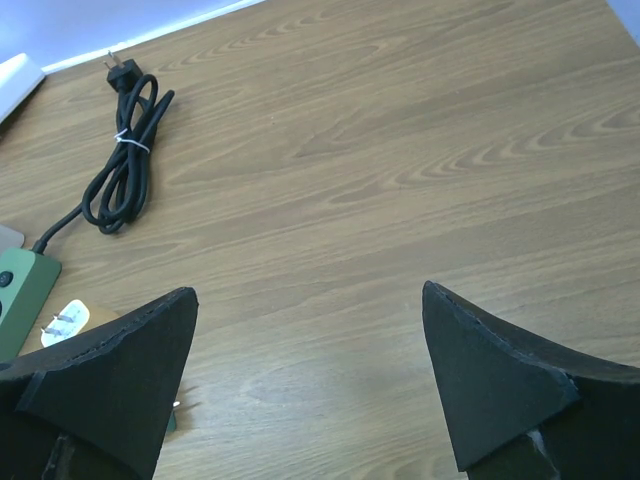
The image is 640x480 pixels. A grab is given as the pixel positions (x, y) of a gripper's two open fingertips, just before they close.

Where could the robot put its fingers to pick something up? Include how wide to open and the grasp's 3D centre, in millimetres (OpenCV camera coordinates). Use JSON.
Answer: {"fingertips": [[109, 142], [180, 124]], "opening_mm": 86, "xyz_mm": [-191, -117, 421]}

